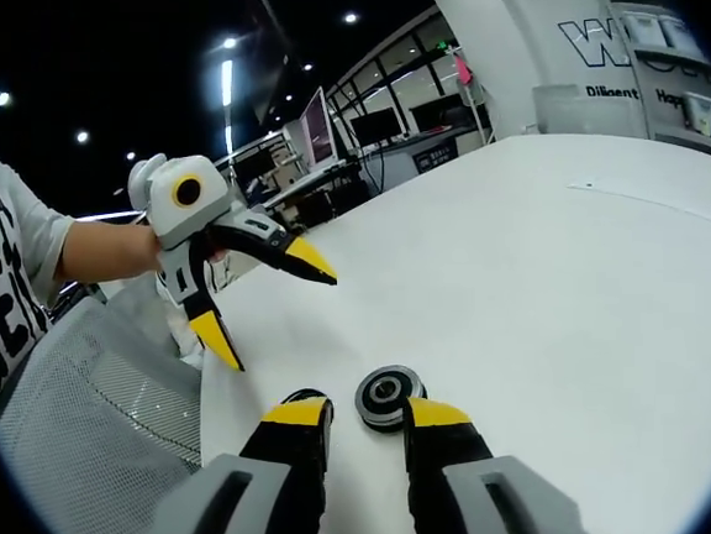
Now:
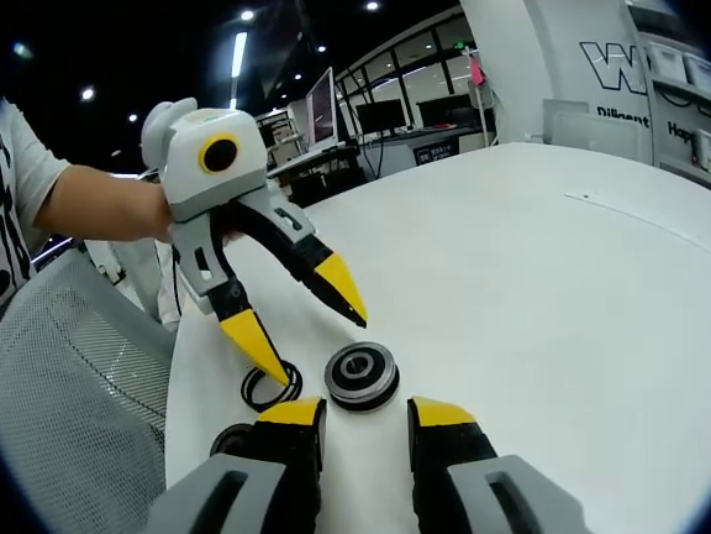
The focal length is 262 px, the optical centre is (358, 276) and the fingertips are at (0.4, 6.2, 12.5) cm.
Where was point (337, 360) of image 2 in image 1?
[366, 386]
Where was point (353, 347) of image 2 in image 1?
[380, 372]
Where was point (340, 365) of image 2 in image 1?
[369, 390]
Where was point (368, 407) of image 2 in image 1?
[398, 428]
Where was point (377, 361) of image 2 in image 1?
[404, 384]
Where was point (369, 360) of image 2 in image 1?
[397, 383]
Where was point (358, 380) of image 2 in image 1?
[388, 403]
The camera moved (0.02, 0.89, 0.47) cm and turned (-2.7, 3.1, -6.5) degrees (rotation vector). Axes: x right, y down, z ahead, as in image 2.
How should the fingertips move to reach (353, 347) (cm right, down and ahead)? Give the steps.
Match in image 1: (380, 372)
Lens distortion: too large to triangulate
Depth by eye: about 15.6 cm
Right of the camera: about -0.3 cm
Down from the camera: about 4.4 cm
Offset = (right, down, depth) - fingertips = (-0.3, 4.4, 15.6) - (0.4, 6.2, 12.5) = (-0.7, -1.8, 3.1) cm
Would closing now pinch that exact spot? no
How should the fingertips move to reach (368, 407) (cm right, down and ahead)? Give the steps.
Match in image 1: (398, 428)
Lens distortion: too large to triangulate
Depth by eye: about 13.3 cm
Right of the camera: about 0.5 cm
Down from the camera: about 7.3 cm
Offset = (right, down, depth) - fingertips = (0.5, 7.3, 13.3) - (0.4, 6.2, 12.5) = (0.1, 1.1, 0.8) cm
Would closing now pinch that exact spot? maybe
